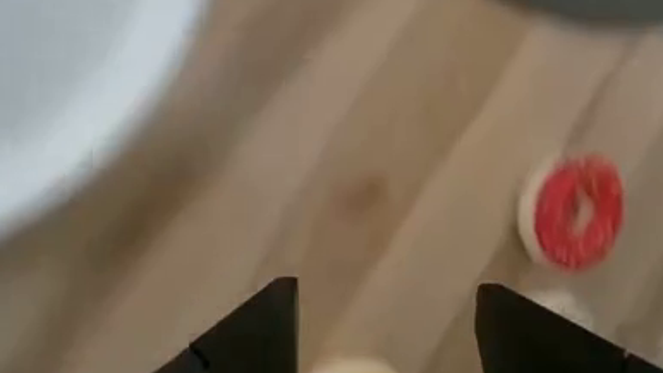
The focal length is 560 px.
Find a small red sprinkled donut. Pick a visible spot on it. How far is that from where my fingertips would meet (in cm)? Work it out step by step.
Where the fingertips would meet: at (396, 304), depth ≈ 11.0 cm
Small red sprinkled donut: at (571, 201), depth ≈ 27.2 cm
Forward = object depth − fingertip depth = 27.2 − 11.0 = 16.2 cm
Right of the fingertips ≈ 10.1 cm
Down from the fingertips ≈ -2.2 cm
Straight-line distance = √(forward² + right² + down²) = √(16.2² + 10.1² + (-2.2)²) = 19.2 cm
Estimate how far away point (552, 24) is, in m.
0.26
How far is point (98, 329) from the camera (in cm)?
17.2
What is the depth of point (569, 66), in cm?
27.0
